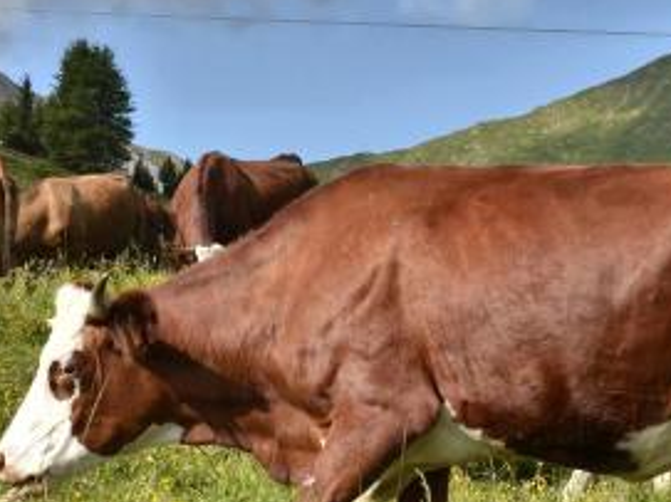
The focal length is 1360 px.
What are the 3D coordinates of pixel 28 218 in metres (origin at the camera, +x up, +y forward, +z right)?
(0.62, 26.26, -5.92)

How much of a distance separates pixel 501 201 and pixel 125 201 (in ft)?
73.7

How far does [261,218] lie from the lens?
26.3 m

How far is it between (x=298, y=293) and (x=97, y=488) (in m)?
2.86

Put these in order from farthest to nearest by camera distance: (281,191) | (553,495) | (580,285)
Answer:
1. (281,191)
2. (553,495)
3. (580,285)

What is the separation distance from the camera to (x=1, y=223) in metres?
23.5

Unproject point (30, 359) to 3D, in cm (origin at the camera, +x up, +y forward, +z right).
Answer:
(-118, 1471, -329)

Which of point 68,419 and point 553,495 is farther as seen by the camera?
point 553,495

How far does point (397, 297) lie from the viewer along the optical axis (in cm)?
646

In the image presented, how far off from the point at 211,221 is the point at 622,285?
1868 cm

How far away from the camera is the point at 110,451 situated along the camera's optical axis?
7681 mm

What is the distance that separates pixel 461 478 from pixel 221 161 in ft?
51.3

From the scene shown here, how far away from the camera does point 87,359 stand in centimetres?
759

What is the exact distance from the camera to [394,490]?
6618mm

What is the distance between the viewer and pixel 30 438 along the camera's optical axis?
25.0 ft

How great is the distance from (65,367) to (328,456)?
1998mm

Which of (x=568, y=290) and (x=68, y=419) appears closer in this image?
(x=568, y=290)

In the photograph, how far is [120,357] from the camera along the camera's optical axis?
7.57 meters

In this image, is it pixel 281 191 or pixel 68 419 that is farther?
pixel 281 191

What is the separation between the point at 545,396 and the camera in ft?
20.3

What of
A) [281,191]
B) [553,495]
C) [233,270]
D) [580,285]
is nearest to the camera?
[580,285]

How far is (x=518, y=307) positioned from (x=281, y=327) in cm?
135

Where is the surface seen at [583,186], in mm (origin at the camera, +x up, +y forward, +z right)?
(306, 6468, 1177)
